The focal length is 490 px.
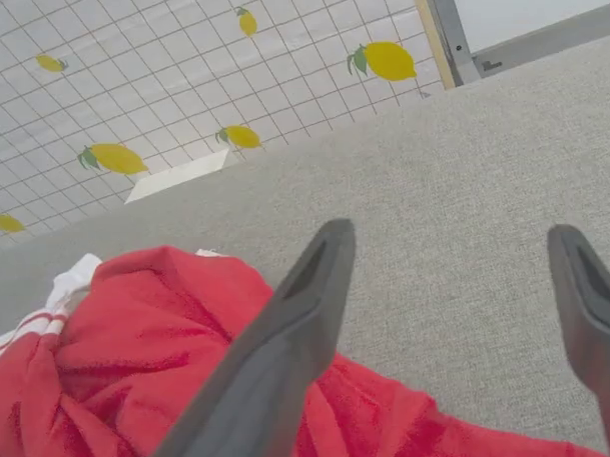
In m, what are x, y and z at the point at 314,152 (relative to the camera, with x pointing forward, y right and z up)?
(0.445, 0.009, 0.067)

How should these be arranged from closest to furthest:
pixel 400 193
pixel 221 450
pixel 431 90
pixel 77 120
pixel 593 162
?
1. pixel 221 450
2. pixel 593 162
3. pixel 400 193
4. pixel 431 90
5. pixel 77 120

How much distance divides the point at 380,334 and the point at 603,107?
0.731 feet

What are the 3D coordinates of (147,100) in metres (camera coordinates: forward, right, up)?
(1.023, -0.288, 0.245)

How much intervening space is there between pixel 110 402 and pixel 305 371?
0.200 metres

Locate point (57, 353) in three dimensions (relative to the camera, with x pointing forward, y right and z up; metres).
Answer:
(0.281, -0.116, -0.060)

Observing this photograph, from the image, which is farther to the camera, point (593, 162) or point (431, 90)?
point (431, 90)

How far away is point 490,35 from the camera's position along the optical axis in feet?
3.337

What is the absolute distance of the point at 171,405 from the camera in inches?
9.57

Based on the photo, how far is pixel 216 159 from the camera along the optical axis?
1.063m

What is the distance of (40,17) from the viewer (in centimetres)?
93.5

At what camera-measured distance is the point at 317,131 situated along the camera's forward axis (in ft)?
3.337

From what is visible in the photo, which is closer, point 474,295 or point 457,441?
point 457,441

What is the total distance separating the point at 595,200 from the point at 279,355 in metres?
0.243

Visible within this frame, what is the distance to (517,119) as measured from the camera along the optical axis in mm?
343

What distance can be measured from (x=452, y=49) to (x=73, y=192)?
0.868m

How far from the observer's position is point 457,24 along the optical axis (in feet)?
3.196

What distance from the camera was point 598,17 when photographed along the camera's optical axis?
0.964 meters

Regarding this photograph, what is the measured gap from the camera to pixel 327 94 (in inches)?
38.11

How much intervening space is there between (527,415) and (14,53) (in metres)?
1.059

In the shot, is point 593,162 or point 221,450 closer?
point 221,450

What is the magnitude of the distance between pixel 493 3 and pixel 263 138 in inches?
22.27

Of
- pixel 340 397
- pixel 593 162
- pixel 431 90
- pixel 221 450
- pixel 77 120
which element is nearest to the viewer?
pixel 221 450
